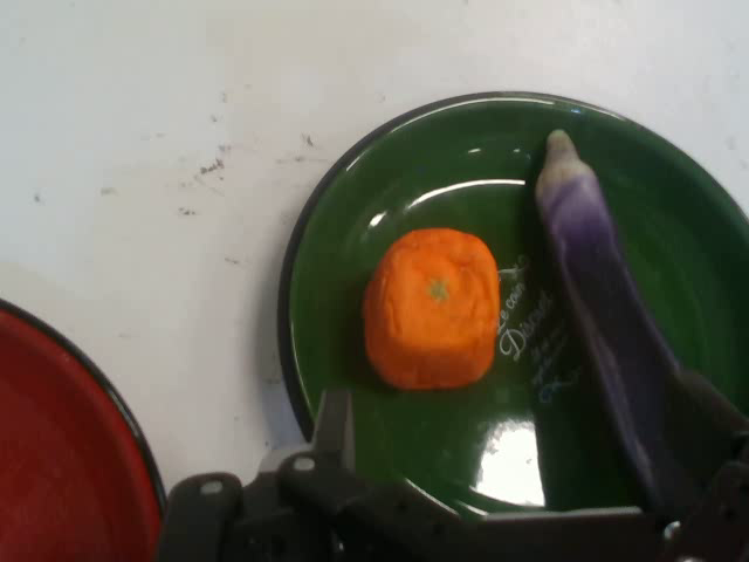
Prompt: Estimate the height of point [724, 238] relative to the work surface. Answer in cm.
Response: 2.2 cm

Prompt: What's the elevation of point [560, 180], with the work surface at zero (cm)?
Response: 2.7 cm

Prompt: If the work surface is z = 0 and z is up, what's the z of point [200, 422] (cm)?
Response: 0.0 cm

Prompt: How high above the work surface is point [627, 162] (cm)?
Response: 2.0 cm

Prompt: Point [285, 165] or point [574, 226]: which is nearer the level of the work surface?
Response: point [285, 165]

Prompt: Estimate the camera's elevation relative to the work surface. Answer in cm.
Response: 30.3 cm

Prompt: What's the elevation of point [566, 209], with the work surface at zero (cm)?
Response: 2.8 cm

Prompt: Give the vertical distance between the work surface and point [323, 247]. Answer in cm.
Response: 1.9 cm

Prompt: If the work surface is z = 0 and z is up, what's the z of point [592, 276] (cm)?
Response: 3.3 cm

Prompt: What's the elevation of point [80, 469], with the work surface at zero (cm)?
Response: 1.7 cm

